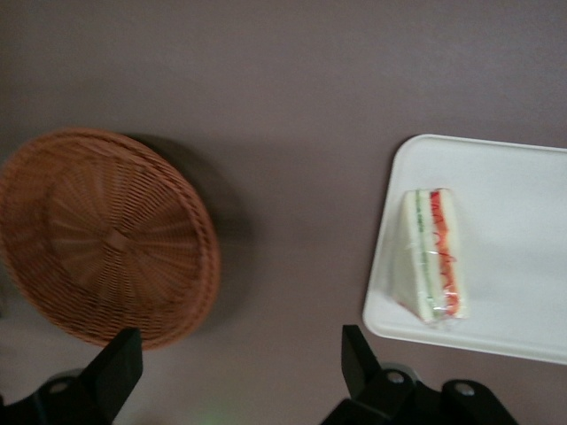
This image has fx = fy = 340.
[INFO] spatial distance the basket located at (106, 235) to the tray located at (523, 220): 51.4 cm
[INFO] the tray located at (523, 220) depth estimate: 39.3 cm
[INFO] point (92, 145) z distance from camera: 38.7 cm
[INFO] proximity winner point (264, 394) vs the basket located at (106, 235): the basket located at (106, 235)
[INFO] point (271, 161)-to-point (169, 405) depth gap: 15.2 cm
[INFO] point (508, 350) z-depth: 44.6 cm
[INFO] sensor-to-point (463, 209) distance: 39.7 cm
